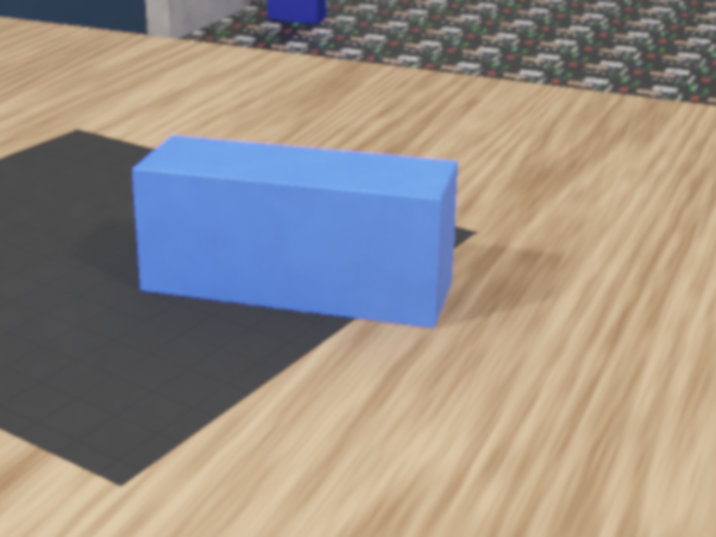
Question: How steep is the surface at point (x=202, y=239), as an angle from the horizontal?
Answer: 90°

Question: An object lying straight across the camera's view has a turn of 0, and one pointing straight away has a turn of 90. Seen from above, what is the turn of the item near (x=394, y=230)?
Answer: 13°

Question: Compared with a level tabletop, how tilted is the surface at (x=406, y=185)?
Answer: 1°

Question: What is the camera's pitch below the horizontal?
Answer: 26°

